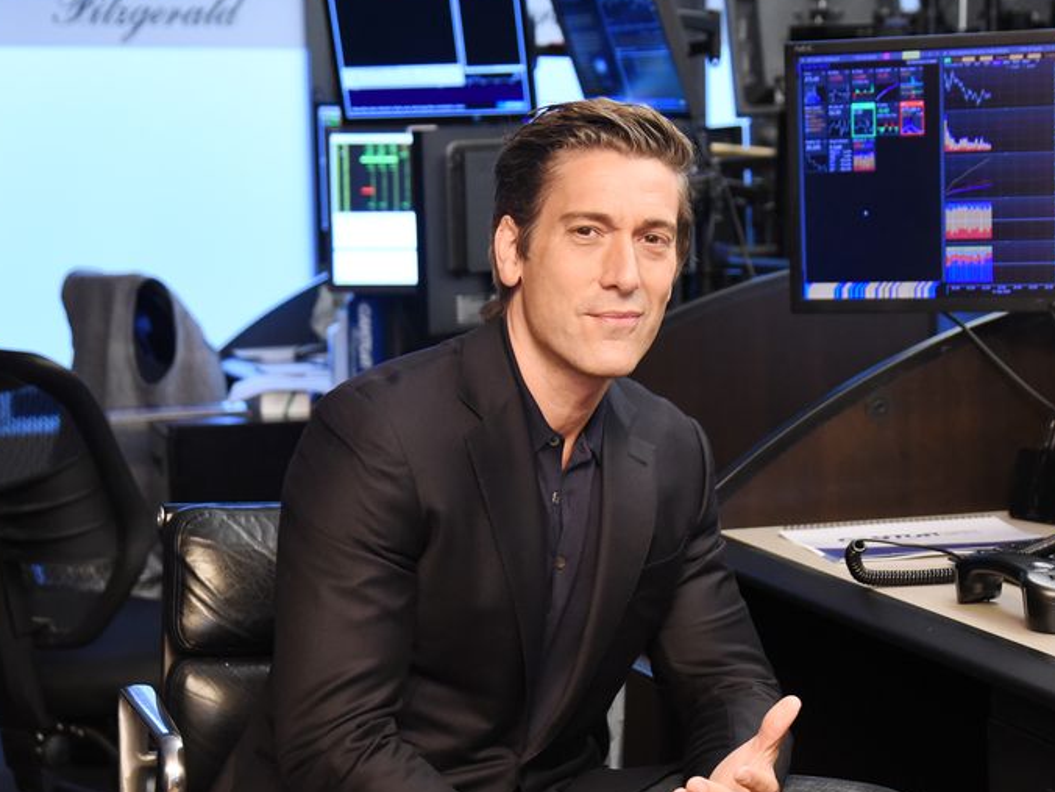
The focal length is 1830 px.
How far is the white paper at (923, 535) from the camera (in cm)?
242.4
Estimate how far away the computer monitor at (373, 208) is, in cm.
417.2
